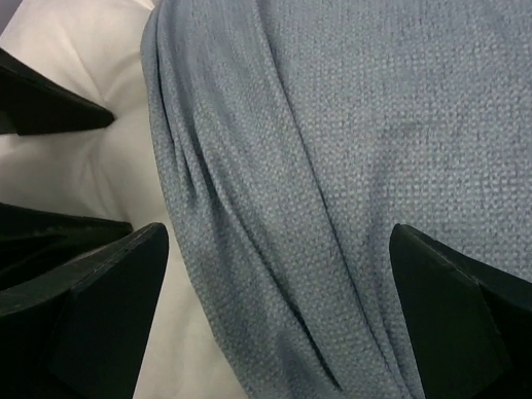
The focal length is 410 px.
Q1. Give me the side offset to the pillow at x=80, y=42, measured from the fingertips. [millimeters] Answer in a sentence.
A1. The off-center distance of the pillow at x=80, y=42 from the gripper centerline is 130 millimeters left.

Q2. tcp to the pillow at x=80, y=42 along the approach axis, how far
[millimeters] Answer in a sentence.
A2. The along-axis distance from the fingertips to the pillow at x=80, y=42 works out to 159 millimeters.

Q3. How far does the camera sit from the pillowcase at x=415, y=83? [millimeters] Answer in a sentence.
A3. From the lens, the pillowcase at x=415, y=83 is about 175 millimeters away.

